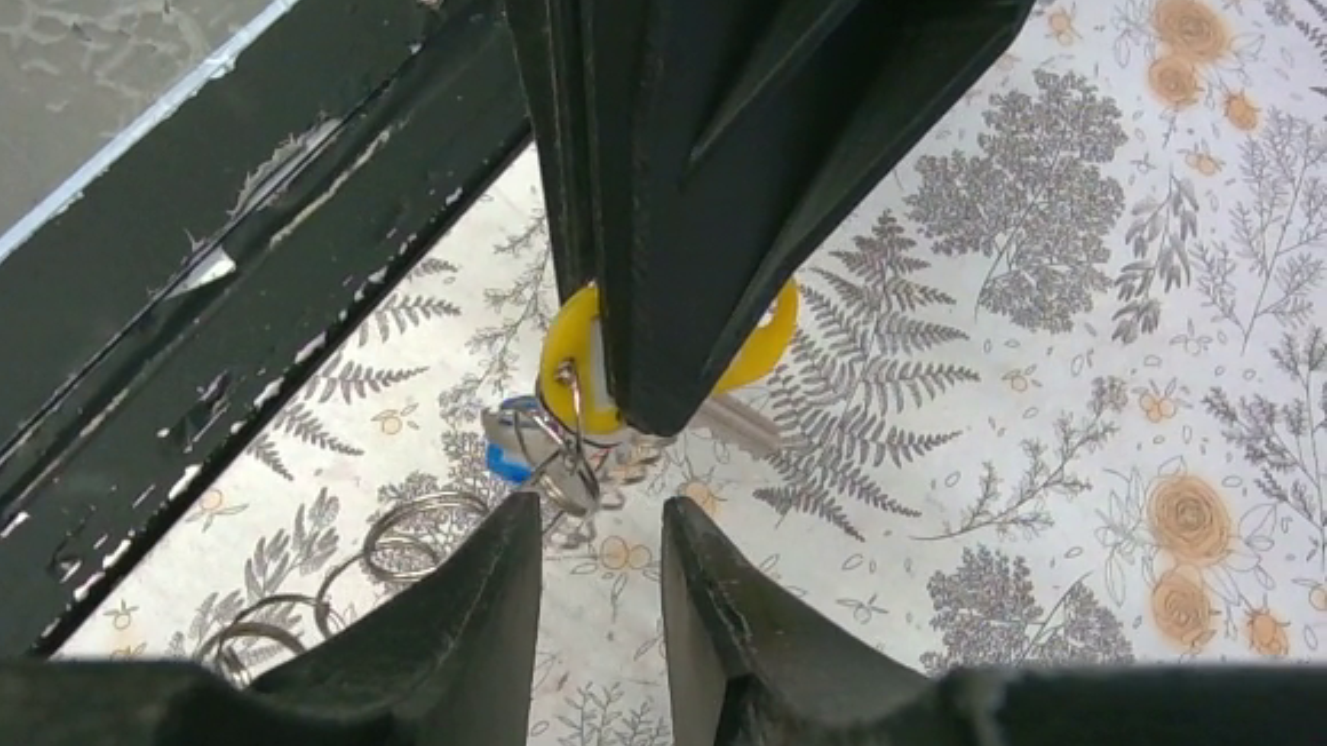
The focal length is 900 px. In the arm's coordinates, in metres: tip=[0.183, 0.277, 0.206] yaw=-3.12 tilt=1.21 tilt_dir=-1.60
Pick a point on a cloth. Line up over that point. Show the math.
Cloth: at (1044, 397)
Spot straight below the gripper: (537, 633)
Error right in the picture ≈ 0.223 m
Error up in the picture ≈ 0.105 m
Picture right, in the arm's axes = (cos(yaw), sin(yaw)) = (cos(-3.12), sin(-3.12)) = (-1.000, -0.022)
Picture up, in the arm's axes = (-sin(yaw), cos(yaw)) = (0.022, -1.000)
Move = error right × picture right + error up × picture up = 0.223 × (-1.000, -0.022) + 0.105 × (0.022, -1.000) = (-0.221, -0.110) m
Target = tip + move = (0.183, 0.277) + (-0.221, -0.110) = (-0.038, 0.167) m
Length of the move = √((-0.221)² + (-0.110)²) = 0.247 m
Lined up to begin with (within 0.02 m)? 0.247 ≥ 0.02, so no
